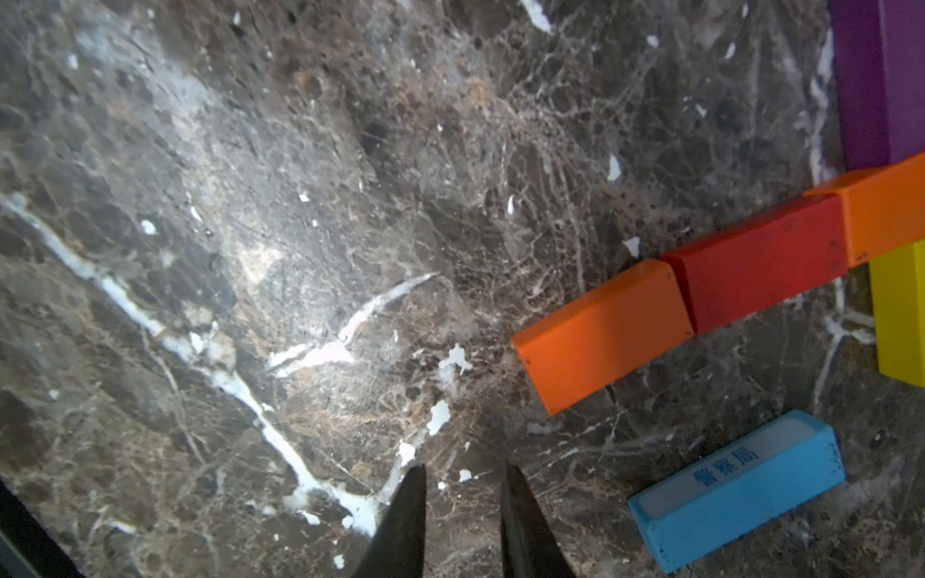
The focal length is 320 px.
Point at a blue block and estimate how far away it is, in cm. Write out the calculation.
Location: (772, 470)
Endpoints: (643, 538), (834, 437)
Apparent size = sqrt((834 - 643)^2 + (538 - 437)^2) = 216 px
True size: about 8.8 cm
Distance from the camera = focal length * true size / apparent size = 320 * 8.8 / 216 = 13.0 cm
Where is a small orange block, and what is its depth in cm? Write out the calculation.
Location: (624, 321)
Endpoints: (530, 377), (680, 292)
Apparent size = sqrt((680 - 530)^2 + (377 - 292)^2) = 172 px
True size: about 6.1 cm
Distance from the camera = focal length * true size / apparent size = 320 * 6.1 / 172 = 11.3 cm
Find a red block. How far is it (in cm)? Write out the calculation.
Location: (766, 259)
Endpoints: (747, 220), (781, 300)
Apparent size = sqrt((781 - 747)^2 + (300 - 220)^2) = 87 px
True size: about 3.1 cm
Distance from the camera = focal length * true size / apparent size = 320 * 3.1 / 87 = 11.4 cm
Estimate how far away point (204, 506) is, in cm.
13.2
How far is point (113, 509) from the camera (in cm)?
12.9
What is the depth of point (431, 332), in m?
0.126
